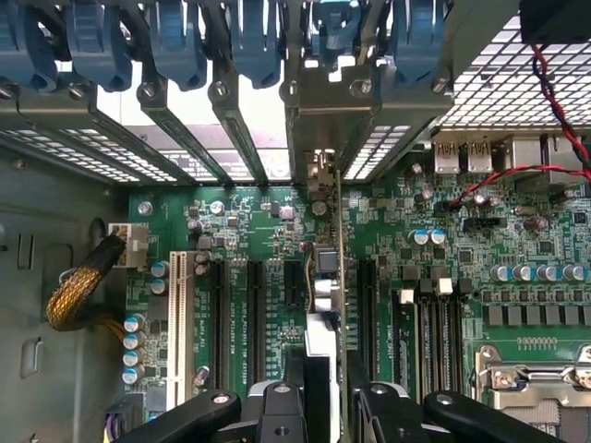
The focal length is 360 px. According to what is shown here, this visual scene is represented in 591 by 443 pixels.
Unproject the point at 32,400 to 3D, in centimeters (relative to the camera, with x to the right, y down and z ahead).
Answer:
(-10.6, 7.1, 14.5)

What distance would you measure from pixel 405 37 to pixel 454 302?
15.5 cm

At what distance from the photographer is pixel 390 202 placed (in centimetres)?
21.0

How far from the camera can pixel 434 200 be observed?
0.21 metres

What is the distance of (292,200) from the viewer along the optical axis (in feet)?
0.69

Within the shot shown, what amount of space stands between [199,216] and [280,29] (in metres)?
0.14

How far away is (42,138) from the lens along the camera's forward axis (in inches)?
4.87

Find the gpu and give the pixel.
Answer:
(325, 276)

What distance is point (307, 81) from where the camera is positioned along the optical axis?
102 millimetres

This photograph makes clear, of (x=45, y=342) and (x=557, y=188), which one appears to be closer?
(x=45, y=342)

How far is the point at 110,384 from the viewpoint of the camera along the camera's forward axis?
197 mm

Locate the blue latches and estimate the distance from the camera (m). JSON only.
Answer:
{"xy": [175, 46], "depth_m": 0.088}

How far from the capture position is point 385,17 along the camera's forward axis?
0.09 meters

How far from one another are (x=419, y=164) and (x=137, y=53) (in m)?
0.15

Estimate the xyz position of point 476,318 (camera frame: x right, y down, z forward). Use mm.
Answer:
(102, 52, 203)

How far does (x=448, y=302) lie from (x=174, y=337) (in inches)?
5.90

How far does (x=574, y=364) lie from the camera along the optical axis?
0.20 meters

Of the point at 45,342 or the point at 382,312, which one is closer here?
the point at 45,342

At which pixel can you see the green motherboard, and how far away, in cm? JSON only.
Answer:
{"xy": [462, 248], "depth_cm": 20.7}

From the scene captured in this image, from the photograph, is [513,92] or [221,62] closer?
[221,62]
